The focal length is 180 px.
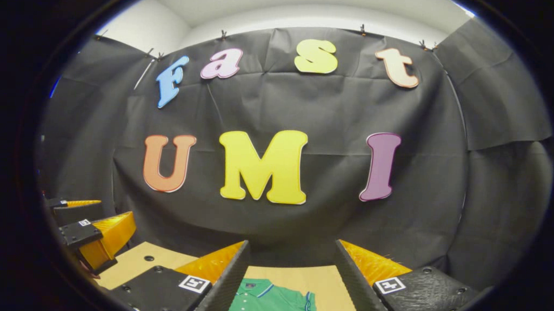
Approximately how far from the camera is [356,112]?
24.93 inches

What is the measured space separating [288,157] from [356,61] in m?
0.626

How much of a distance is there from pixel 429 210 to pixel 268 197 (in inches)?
29.24

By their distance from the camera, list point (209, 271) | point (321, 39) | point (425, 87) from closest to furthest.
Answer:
1. point (209, 271)
2. point (425, 87)
3. point (321, 39)

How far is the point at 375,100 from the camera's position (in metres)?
0.624

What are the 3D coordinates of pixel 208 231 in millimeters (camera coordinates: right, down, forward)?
(-315, 374, 663)

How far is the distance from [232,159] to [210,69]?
55.5 cm

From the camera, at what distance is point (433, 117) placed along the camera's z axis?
547 mm

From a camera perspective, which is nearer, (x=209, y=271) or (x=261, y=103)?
(x=209, y=271)

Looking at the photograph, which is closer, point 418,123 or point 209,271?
point 209,271

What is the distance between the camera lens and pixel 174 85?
77.5cm

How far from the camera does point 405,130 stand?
0.577m

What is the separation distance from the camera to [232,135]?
68.6 centimetres

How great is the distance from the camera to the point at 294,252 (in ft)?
2.083

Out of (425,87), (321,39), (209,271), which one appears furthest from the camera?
(321,39)

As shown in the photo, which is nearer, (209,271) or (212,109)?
(209,271)

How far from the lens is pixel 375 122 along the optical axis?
24.14 inches

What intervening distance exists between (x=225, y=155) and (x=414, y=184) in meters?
0.814

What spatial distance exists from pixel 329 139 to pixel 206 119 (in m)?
0.532

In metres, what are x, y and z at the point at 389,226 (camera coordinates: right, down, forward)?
(0.487, 0.347, 0.578)

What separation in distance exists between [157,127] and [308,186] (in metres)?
0.804

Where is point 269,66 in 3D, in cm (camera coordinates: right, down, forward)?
(-4.2, -47.1, 70.8)

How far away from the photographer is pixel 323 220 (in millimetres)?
630
